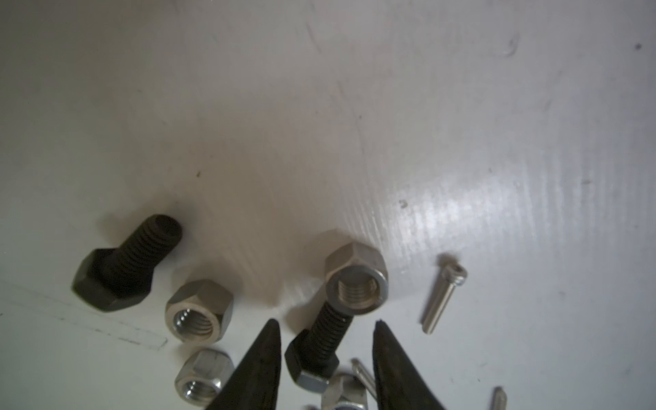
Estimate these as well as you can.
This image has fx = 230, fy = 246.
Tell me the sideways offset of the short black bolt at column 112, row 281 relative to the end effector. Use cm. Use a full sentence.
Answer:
The side offset from the fingertips to the short black bolt at column 112, row 281 works out to 7.9 cm left.
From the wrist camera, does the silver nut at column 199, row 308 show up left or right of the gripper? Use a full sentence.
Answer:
With the gripper as reference, the silver nut at column 199, row 308 sits to the left.
